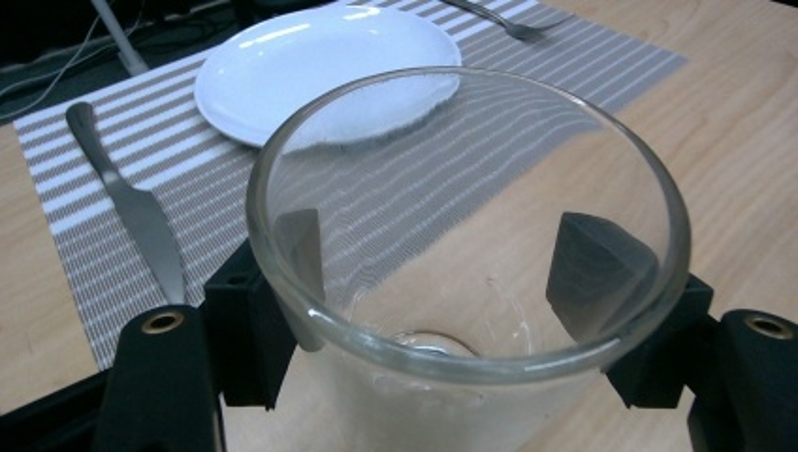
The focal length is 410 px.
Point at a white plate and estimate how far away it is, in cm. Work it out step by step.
Location: (315, 49)
Opposite edges: (200, 109), (420, 19)
Size in pixels = sqrt((420 - 200)^2 + (109 - 19)^2) = 238 px
Physical size: about 19.5 cm
Depth = focal length * physical size / size in pixels = 410 * 19.5 / 238 = 33.6 cm
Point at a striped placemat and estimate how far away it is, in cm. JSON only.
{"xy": [175, 157], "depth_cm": 28.1}
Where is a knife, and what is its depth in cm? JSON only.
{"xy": [140, 211], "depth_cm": 24.6}
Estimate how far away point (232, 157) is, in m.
0.277
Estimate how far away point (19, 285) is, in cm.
22.0
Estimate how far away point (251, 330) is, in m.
0.072
